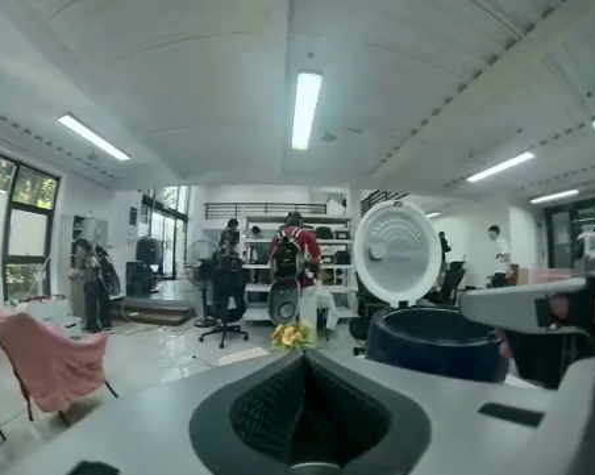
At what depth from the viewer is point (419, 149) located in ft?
8.54

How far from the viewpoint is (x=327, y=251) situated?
3.49 metres

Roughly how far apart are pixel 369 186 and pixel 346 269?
6.003ft

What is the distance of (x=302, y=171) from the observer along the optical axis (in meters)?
3.89

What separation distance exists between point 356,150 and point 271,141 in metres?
1.37

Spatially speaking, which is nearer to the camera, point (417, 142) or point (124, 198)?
point (417, 142)

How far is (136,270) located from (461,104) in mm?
6355

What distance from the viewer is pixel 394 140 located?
2.72 meters

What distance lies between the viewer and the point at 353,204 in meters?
3.95

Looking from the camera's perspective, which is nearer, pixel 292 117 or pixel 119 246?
pixel 292 117

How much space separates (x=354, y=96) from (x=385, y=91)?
0.34 m

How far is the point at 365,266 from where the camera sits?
462 millimetres

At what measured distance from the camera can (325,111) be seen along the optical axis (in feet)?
7.29

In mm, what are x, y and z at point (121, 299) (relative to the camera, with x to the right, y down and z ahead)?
(-3613, 1186, 3177)

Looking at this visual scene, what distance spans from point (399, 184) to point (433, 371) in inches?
181.44

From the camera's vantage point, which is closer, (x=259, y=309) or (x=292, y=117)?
(x=292, y=117)

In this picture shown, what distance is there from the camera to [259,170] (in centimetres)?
376.9

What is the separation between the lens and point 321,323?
2750 mm

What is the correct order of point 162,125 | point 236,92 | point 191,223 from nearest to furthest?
point 236,92 → point 162,125 → point 191,223

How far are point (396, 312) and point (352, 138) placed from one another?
296.2 cm

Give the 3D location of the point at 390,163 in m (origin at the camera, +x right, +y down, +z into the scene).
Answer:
(1.650, -1.350, 3.295)

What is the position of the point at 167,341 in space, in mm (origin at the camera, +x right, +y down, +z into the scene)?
(-1743, 1351, 2165)

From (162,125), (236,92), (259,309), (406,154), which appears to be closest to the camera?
(236,92)
